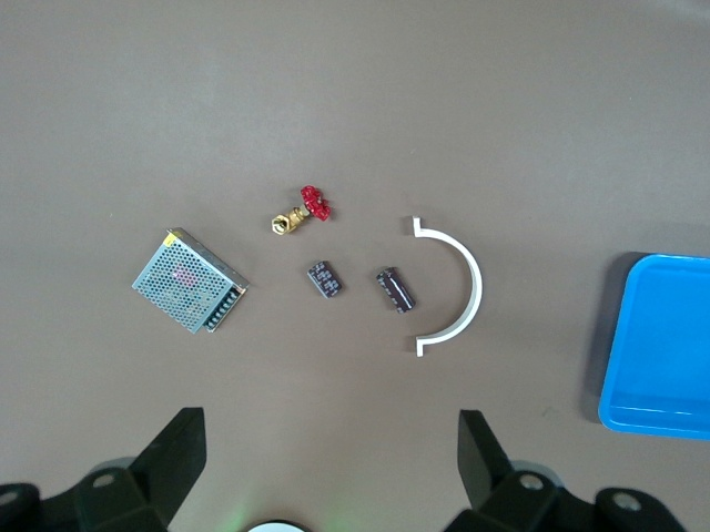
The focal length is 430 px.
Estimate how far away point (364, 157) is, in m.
0.583
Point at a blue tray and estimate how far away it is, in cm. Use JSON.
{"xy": [657, 382], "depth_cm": 63.5}
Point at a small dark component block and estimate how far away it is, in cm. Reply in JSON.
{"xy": [388, 277], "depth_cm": 59.0}
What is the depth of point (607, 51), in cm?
54.6
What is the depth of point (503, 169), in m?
0.580
